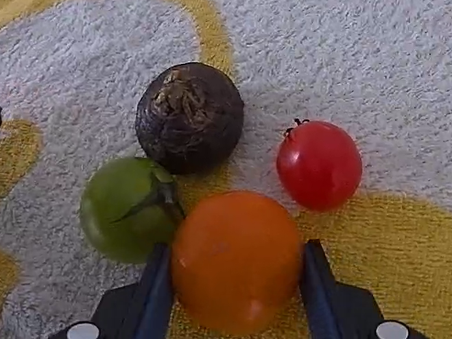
If the image's left-right axis were kept as is, which side of the green fruit near (129,211) would the small red tomato near (319,165) be on: left or right? Answer in JSON.
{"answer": "right"}
Listing the small red tomato near (319,165) and the green fruit near (129,211) by position from left to right, someone accidentally reversed the order. Which ended up first, the green fruit near (129,211) or the small red tomato near (319,165)? Answer in JSON.
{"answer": "the small red tomato"}
